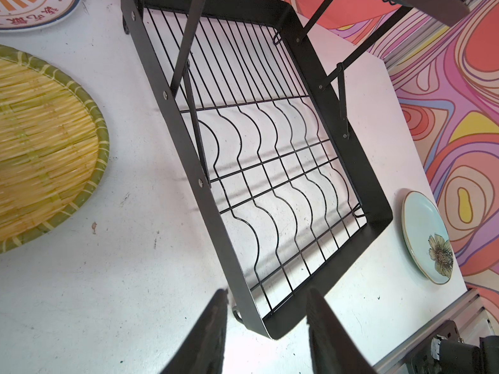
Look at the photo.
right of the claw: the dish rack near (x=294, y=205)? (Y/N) Y
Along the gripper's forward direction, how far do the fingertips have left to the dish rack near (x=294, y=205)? Roughly 215 millimeters ahead of the tips.
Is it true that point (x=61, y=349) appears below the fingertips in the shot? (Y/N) Y.
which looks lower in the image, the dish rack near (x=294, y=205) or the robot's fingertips The robot's fingertips are lower in the image.
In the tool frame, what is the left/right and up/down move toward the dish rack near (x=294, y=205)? Move the gripper 45 millimeters to the right and 91 millimeters down.
